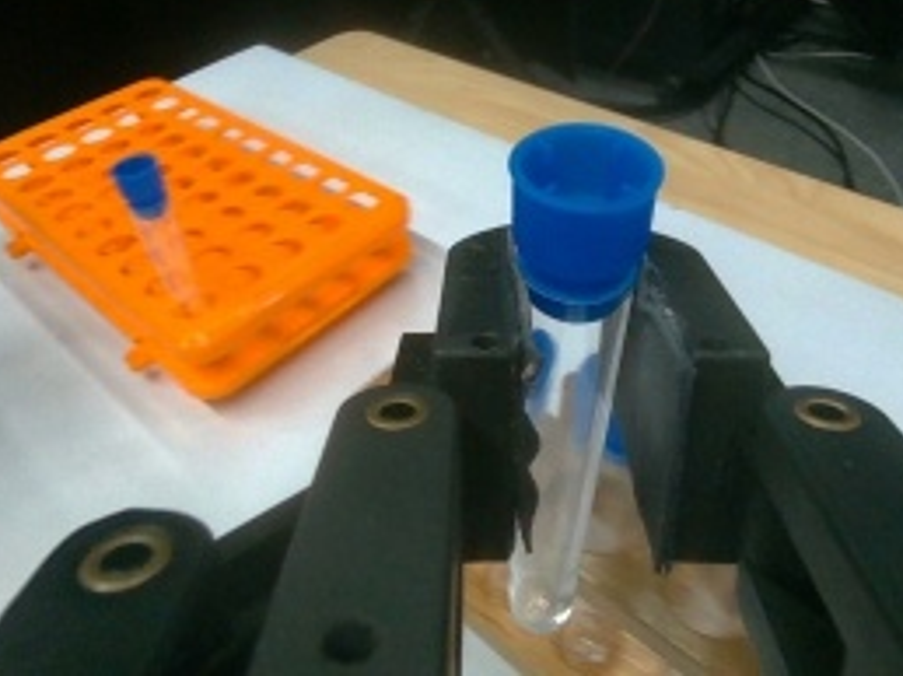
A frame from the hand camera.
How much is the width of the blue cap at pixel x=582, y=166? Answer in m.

0.013 meters

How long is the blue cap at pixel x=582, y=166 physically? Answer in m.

0.019 meters

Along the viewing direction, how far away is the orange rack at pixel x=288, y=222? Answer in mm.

348 millimeters

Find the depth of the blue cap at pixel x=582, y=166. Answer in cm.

7.1 centimeters

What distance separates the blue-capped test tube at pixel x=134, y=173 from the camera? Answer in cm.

26.1 centimeters

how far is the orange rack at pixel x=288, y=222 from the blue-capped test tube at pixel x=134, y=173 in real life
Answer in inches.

3.7 inches

